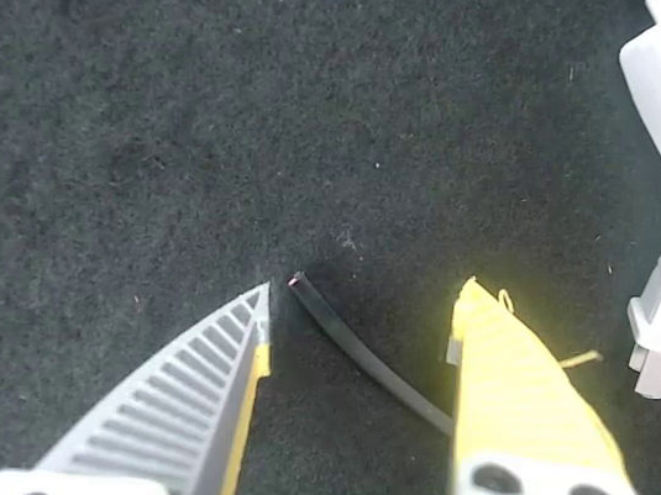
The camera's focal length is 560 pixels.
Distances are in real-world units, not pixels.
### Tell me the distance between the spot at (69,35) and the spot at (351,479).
approximately 0.123 metres

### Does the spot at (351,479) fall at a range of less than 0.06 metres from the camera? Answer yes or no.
no

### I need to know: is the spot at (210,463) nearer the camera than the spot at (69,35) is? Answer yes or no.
yes

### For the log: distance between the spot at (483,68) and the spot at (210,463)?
approximately 0.104 metres

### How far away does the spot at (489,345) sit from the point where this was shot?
approximately 0.107 metres

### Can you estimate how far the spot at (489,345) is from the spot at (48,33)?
approximately 0.112 metres

